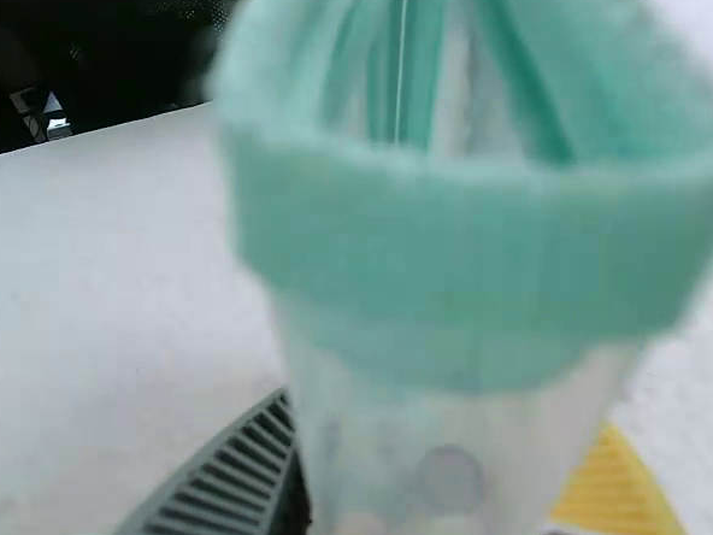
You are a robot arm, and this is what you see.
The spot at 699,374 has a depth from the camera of 253mm.
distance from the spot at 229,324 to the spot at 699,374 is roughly 233mm
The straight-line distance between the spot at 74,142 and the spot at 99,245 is 125mm.
